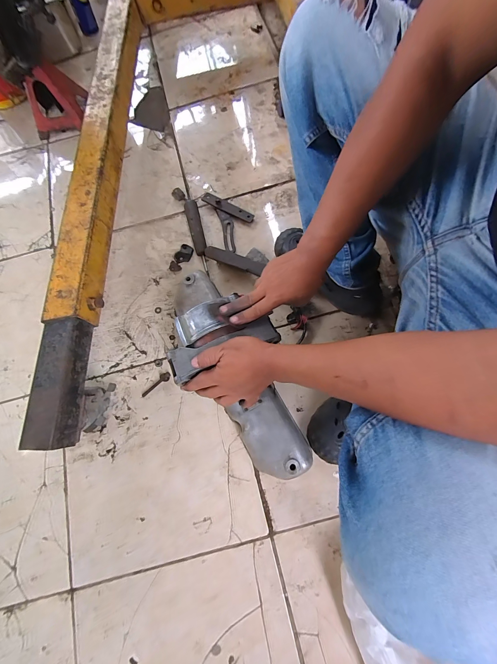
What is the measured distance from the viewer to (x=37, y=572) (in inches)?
20.97

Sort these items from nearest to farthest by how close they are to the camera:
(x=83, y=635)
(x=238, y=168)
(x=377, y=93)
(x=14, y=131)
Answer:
(x=377, y=93), (x=83, y=635), (x=238, y=168), (x=14, y=131)

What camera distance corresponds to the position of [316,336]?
2.078 ft

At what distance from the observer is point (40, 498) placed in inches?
22.44

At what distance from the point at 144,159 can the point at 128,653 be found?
1176 millimetres

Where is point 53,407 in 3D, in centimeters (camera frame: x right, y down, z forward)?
(-33.7, 13.0, 46.4)

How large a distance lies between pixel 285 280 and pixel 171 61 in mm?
1122

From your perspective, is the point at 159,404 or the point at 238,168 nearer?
the point at 159,404

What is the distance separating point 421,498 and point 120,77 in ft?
3.368

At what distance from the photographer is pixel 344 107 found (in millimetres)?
341

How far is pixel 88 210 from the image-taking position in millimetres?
572

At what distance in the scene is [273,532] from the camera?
1.750 ft

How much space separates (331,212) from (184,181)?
0.622m

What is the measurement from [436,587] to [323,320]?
0.523 meters

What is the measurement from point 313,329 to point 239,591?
0.539 meters

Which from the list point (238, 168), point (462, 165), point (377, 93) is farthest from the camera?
point (238, 168)

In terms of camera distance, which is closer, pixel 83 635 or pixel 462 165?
pixel 462 165

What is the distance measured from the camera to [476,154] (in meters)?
0.317

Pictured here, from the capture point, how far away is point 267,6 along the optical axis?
0.942 metres

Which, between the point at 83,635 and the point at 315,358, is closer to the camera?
the point at 315,358

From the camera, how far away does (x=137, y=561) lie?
530mm

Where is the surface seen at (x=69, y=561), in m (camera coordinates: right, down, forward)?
(-0.355, 0.454, 0.533)

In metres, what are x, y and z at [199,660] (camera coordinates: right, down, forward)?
(-0.088, 0.584, 0.479)
